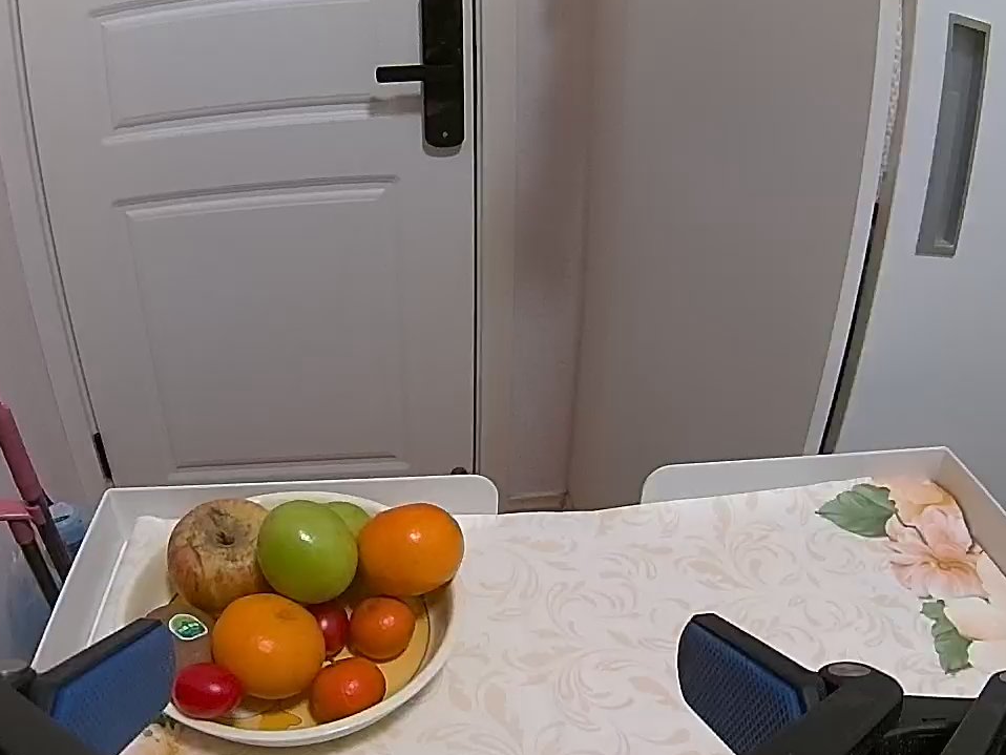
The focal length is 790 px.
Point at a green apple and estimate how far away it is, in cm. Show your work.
Pixel: (306, 545)
Opposite edges: (307, 501), (307, 604)
Span in pixels = 604 − 501 = 103 px
True span ≈ 5.4 cm
Distance from the camera = focal length × true span / span in pixels = 790 × 5.4 / 103 = 41.4 cm
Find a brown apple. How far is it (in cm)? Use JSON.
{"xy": [212, 569], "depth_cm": 41.4}
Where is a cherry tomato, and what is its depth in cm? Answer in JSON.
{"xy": [206, 692], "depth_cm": 34.9}
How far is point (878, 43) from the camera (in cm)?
42.9
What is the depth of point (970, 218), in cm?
50.6
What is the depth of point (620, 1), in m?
0.954
